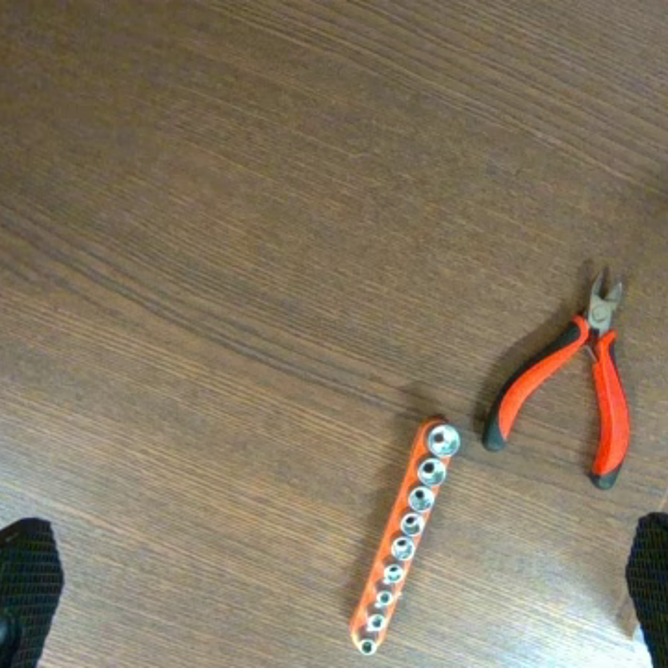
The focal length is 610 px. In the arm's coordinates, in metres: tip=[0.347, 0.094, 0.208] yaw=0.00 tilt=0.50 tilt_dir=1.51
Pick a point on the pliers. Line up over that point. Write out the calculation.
Pliers: at (589, 331)
Going straight down, the gripper lands at: (331, 419)
Error right in the picture ≈ 0.133 m
Error up in the picture ≈ 0.048 m
Picture right, in the arm's axes = (cos(yaw), sin(yaw)) = (cos(0.00), sin(0.00)) = (1.000, 0.000)
Picture up, in the arm's axes = (-sin(yaw), cos(yaw)) = (0.000, 1.000)
Move = error right × picture right + error up × picture up = 0.133 × (1.000, 0.000) + 0.048 × (0.000, 1.000) = (0.133, 0.048) m
Target = tip + move = (0.347, 0.094) + (0.133, 0.048) = (0.480, 0.142) m
Distance to move = √(0.133² + 0.048²) = 0.141 m
Lined up before moving (within 0.02 m)? 0.141 ≥ 0.02, so no
